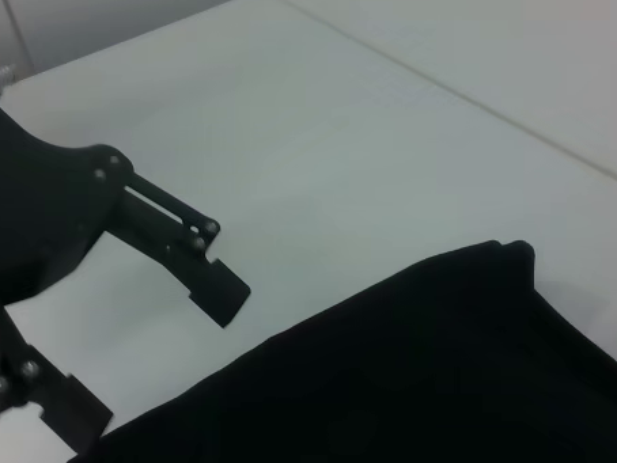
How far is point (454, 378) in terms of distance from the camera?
36.5cm

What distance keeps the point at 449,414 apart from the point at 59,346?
0.205 m

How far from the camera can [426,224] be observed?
1.503 feet

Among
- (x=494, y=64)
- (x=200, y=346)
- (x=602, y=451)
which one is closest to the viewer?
(x=602, y=451)

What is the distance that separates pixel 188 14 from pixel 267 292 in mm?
445

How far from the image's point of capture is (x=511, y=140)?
510 mm

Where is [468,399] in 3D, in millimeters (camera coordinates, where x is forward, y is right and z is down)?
(355, 68, 72)

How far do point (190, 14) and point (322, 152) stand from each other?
332 millimetres

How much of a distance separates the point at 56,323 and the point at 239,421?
137mm

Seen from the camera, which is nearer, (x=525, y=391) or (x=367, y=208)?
(x=525, y=391)

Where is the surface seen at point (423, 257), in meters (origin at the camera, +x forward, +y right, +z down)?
(0.437, 0.060, 0.014)

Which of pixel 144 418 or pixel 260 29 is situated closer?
pixel 144 418

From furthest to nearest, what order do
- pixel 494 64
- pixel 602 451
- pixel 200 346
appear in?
pixel 494 64 > pixel 200 346 > pixel 602 451

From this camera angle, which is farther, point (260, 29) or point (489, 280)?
point (260, 29)

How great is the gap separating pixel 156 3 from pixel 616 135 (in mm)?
457

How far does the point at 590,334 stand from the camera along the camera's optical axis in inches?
14.94

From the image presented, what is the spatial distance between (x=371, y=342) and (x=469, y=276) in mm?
64

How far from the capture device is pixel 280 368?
38.2cm

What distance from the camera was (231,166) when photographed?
539mm

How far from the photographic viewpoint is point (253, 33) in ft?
2.273

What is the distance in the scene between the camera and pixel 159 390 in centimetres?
38.8

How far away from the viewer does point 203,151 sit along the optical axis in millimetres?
558

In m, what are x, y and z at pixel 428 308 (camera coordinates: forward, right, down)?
(0.400, 0.058, 0.038)
